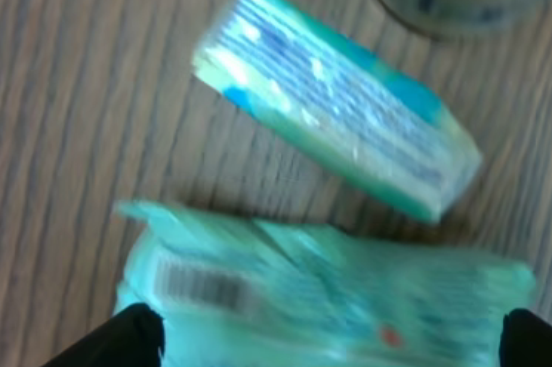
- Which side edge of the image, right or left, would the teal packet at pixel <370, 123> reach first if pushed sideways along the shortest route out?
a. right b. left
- a. right
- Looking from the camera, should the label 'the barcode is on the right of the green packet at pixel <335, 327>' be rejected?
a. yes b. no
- a. yes
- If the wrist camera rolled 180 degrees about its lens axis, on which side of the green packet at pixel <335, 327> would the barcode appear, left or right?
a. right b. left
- a. right
